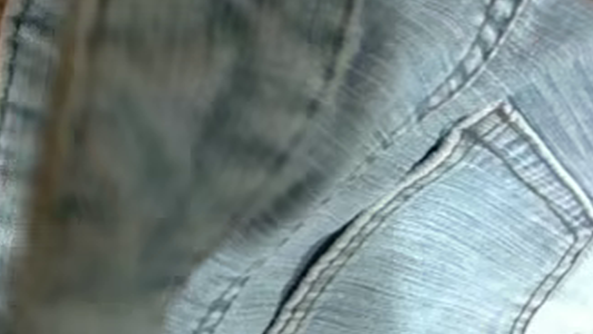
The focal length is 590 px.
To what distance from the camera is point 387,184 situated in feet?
0.54

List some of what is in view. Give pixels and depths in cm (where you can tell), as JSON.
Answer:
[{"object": "stitched back pocket", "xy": [407, 287]}, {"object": "denim waistband", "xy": [153, 106], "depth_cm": 11.9}]

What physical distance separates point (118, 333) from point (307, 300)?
0.06 m

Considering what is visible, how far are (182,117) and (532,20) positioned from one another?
0.10 metres

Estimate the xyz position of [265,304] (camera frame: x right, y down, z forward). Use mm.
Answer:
(-9, 38, 164)

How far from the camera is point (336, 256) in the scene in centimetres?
17.0

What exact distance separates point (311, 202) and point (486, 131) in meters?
0.06

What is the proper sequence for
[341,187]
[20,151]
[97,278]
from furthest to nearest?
1. [341,187]
2. [97,278]
3. [20,151]

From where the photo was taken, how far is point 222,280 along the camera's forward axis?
0.15 metres

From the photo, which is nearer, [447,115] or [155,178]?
[155,178]

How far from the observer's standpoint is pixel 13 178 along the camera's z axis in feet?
0.37

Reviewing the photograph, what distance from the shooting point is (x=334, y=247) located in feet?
0.55

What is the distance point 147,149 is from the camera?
123 mm

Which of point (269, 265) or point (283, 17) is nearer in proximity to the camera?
point (283, 17)

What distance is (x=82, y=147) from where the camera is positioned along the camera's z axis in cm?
11.5

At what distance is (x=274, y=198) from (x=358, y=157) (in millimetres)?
24

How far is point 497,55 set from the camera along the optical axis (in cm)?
16.1

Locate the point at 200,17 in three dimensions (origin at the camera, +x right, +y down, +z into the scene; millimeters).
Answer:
(-19, -29, 116)
